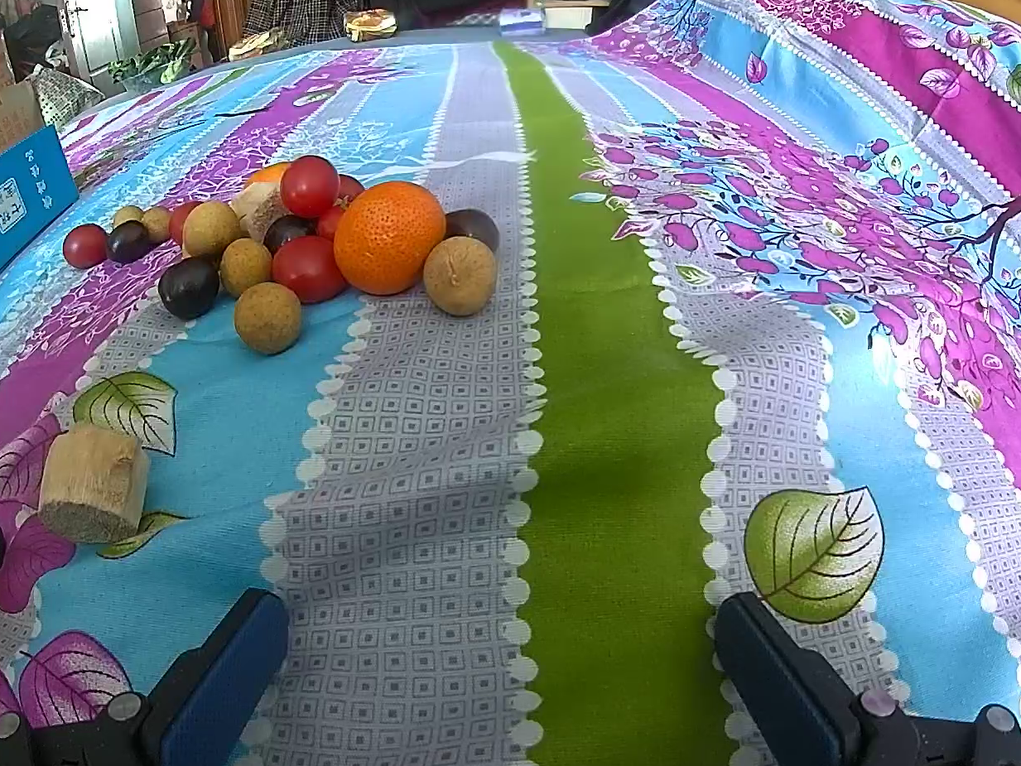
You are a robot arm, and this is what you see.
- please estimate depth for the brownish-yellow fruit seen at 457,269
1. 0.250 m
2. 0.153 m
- 2.
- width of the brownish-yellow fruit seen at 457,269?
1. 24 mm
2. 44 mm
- 1.
